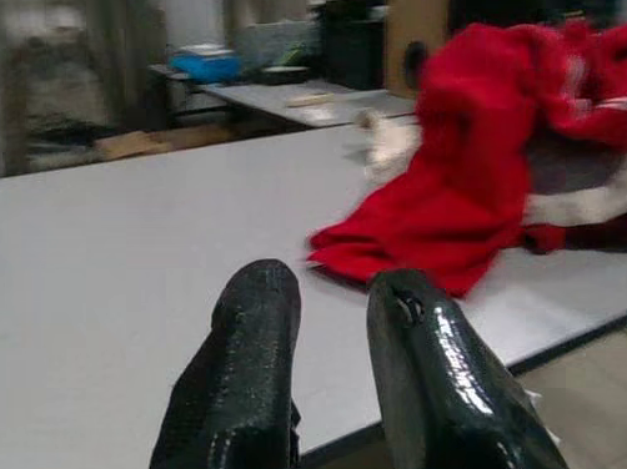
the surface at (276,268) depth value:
91 millimeters
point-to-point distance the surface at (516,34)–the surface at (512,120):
113 millimeters
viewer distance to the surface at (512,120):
439 millimeters
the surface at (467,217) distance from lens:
442 millimeters
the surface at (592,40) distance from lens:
502 millimeters
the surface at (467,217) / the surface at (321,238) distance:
134 millimeters
